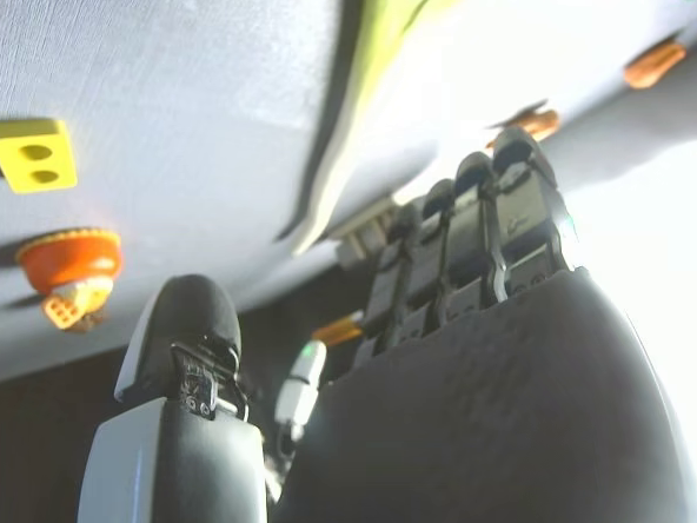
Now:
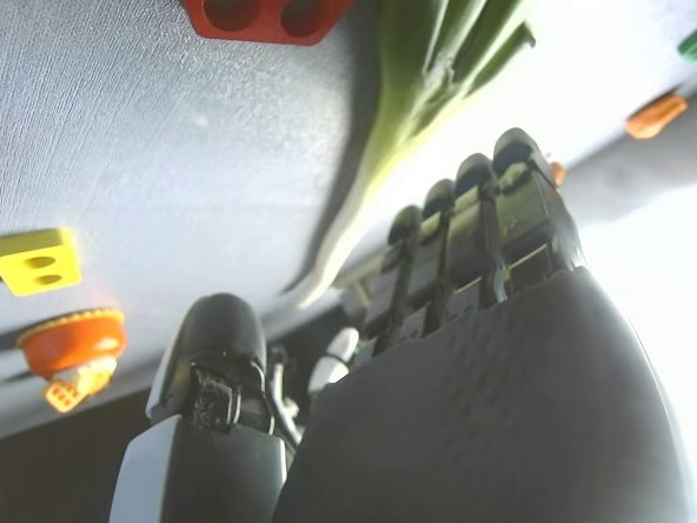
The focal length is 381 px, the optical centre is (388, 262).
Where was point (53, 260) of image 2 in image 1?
[50, 153]
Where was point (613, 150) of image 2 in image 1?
[613, 102]
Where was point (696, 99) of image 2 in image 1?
[696, 49]
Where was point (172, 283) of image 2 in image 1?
[167, 207]
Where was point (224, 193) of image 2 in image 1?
[214, 99]
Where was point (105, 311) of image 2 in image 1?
[101, 231]
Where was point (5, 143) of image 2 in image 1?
[4, 4]
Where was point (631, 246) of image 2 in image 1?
[625, 204]
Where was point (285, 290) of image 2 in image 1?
[280, 235]
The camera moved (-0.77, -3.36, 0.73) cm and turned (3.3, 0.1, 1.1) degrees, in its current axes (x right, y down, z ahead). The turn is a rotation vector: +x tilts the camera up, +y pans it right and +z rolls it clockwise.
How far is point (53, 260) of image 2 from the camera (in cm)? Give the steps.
In image 1: (50, 153)
Lens distortion: small
Corrected for the turn = (50, 153) rotated by (-3.3, -0.1, -1.1) degrees = (52, 183)
Parallax in y = 183 - 260 = -77 px
Pixels from centre = 183 - 262 = -79 px
Depth = (focal length * move down - pixels from centre * move ahead) / parallax = (381 * (-3.36) - (-79) * 0.73) / (-77) = (-1280.16 - (-57.67)) / (-77) = -1222.49 / (-77) = 15.9 cm
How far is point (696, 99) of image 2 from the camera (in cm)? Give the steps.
In image 1: (696, 49)
Lens distortion: small
Corrected for the turn = (696, 49) rotated by (-3.3, -0.1, -1.1) degrees = (682, 72)
Parallax in y = 72 - 99 = -27 px
Pixels from centre = 72 - 262 = -190 px
Depth = (focal length * move down - pixels from centre * move ahead) / parallax = (381 * (-3.36) - (-190) * 0.73) / (-27) = (-1280.16 - (-138.7)) / (-27) = -1141.46 / (-27) = 42.3 cm
